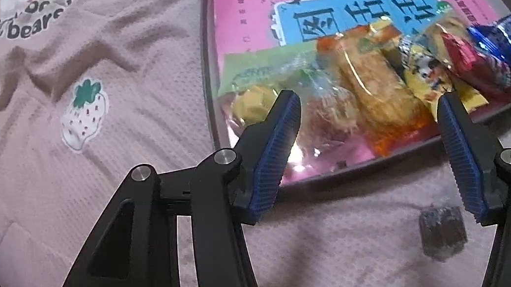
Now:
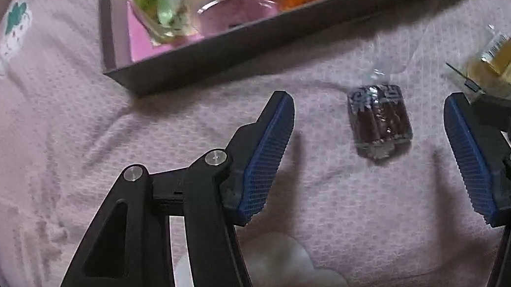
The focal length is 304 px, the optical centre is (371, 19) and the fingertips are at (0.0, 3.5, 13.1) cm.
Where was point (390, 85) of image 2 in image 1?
[455, 206]
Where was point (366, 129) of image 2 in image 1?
[436, 238]
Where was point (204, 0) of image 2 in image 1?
[315, 143]
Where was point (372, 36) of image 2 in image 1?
[440, 166]
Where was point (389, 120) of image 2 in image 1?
[453, 232]
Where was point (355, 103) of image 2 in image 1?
[428, 220]
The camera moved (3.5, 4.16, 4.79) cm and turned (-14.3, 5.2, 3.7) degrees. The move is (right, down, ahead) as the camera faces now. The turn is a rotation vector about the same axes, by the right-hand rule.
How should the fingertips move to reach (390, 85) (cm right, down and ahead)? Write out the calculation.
Match in image 1: (455, 206)
Lens distortion: too large to triangulate
Depth by eye ≈ 14.7 cm
Right of the camera = (x - centre x) * depth / focal length = (390 - 371) * 14.7 / 304 = 0.9 cm
Down from the camera = (y - centre y) * depth / focal length = (85 - 19) * 14.7 / 304 = 3.2 cm
Offset = (right, down, depth) - fingertips = (0.9, 3.2, 14.7) - (0.0, 3.5, 13.1) = (0.9, -0.3, 1.6) cm
Between the fingers? no
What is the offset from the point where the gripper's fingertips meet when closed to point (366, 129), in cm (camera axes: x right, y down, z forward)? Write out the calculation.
Match in image 1: (436, 238)
Lens distortion: too large to triangulate
Depth by eye ≈ 13.6 cm
Right of the camera ≈ -0.2 cm
Down from the camera ≈ 5.2 cm
Offset = (right, down, depth) - fingertips = (-0.2, 5.2, 13.6) - (0.0, 3.5, 13.1) = (-0.2, 1.7, 0.5) cm
Between the fingers? maybe
